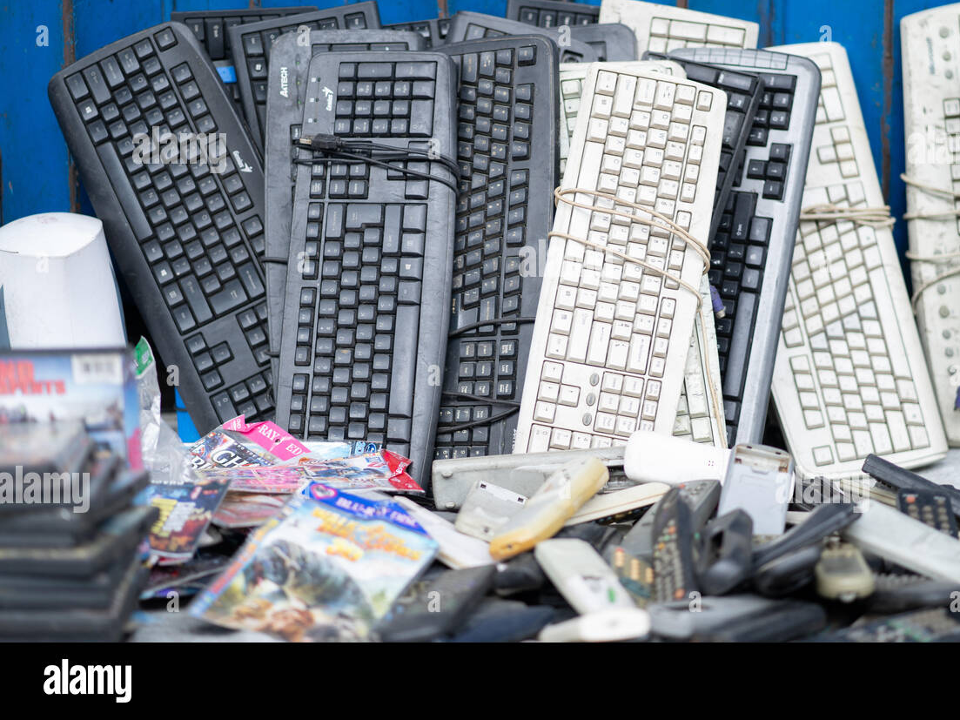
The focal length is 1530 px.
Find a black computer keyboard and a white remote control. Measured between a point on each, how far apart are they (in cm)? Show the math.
Black computer keyboard: pixel (372, 252), depth ≈ 152.2 cm
White remote control: pixel (949, 559), depth ≈ 118.8 cm
Difference across the image ≈ 55.0 cm
Depth difference = 152.2 - 118.8 = 33.4 cm
Total distance = sqrt(difference across the image^2 + depth difference^2) = sqrt(55.0^2 + 33.4^2) = 64.3 cm
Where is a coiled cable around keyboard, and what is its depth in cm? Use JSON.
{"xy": [378, 156], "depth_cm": 154.7}
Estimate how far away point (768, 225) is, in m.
1.57
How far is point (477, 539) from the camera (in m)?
1.25
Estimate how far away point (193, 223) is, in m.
1.60
